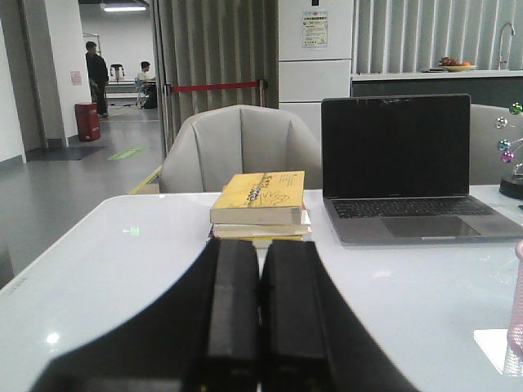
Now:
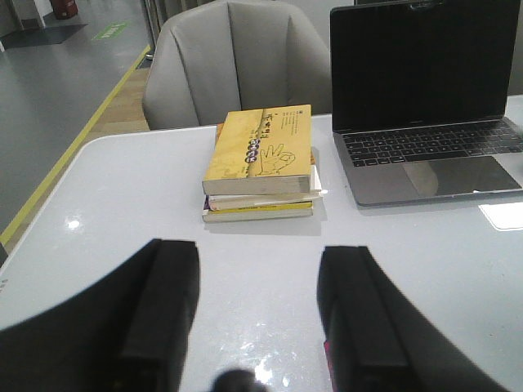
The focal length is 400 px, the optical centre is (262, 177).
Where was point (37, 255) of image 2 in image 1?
[56, 263]
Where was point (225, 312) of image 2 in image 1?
hidden
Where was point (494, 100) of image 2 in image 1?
[459, 180]
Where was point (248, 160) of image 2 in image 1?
[250, 199]
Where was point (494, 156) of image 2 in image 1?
[459, 216]
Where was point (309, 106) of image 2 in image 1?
[303, 172]
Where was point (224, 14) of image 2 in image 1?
[236, 115]
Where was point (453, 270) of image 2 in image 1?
[422, 283]
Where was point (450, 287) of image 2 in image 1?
[419, 293]
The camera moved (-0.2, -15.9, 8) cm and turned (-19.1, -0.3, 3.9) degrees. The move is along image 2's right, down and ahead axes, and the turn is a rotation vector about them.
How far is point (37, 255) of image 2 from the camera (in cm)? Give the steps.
In image 1: (56, 263)
Lens distortion: small
Without the rotation = (56, 263) rotated by (19.1, 0.3, -3.9) degrees = (65, 142)
Parallax in y = 142 − 255 = -113 px
Pixels from centre = 142 − 177 = -35 px
Depth = (focal length × move down − pixels from centre × move ahead) / parallax = (400 × (-15.9) − (-35) × 8) / (-113) = (-6360 − (-280)) / (-113) = -6080 / (-113) = 53.8 cm
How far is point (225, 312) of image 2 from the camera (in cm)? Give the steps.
In image 1: hidden, so can't triangulate
Estimated depth ≈ 43.4 cm
